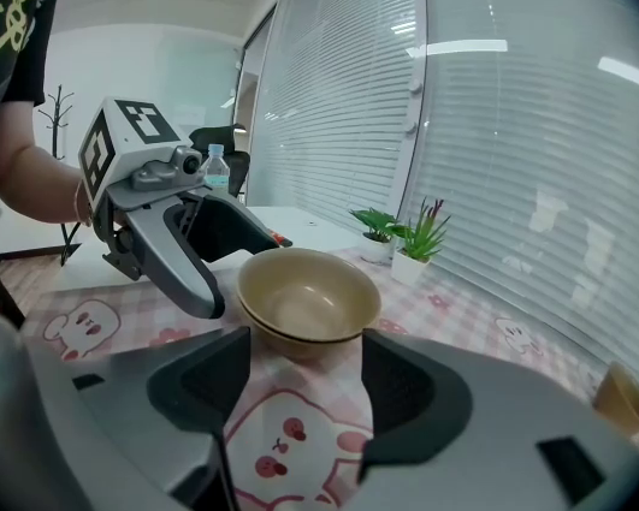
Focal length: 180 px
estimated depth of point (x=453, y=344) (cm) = 17.1
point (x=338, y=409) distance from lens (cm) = 10.7
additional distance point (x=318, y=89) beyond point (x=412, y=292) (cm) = 26.2
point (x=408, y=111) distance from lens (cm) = 30.7
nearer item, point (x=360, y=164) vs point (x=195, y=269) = point (x=195, y=269)
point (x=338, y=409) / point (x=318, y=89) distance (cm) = 83.3
